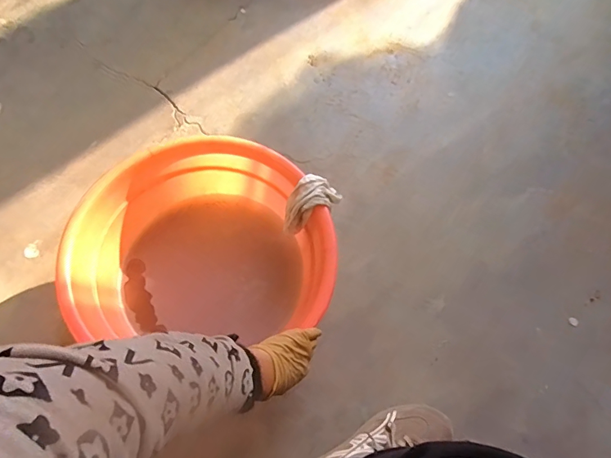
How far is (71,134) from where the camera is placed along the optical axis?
914mm

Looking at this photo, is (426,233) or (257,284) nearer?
(257,284)

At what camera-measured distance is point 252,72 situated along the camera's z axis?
0.993 meters

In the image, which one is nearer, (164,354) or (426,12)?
(164,354)

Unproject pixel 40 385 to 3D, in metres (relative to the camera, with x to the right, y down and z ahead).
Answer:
(-0.112, 0.066, 0.179)

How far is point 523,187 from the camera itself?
2.997ft

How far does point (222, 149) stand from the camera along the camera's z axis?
743 millimetres

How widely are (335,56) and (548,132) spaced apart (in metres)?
0.528

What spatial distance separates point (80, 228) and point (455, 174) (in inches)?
28.75

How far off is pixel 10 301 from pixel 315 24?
907 millimetres

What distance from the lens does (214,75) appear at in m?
0.980

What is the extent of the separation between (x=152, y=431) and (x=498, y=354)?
66.9 centimetres

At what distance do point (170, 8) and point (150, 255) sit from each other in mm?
682

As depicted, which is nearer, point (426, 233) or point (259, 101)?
point (426, 233)

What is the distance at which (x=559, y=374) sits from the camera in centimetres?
72.9

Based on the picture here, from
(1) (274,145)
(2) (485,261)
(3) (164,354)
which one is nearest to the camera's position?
(3) (164,354)

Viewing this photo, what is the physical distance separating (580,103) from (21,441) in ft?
3.997

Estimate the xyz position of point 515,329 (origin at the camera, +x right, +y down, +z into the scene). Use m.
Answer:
(0.380, 0.183, 0.770)

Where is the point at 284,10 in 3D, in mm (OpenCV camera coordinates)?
(-54, -573, 1119)

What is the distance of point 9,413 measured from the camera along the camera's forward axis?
0.518 feet

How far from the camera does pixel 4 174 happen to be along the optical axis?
87.1 cm

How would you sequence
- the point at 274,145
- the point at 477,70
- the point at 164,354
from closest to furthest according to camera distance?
the point at 164,354, the point at 274,145, the point at 477,70

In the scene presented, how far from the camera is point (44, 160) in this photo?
89.0 cm
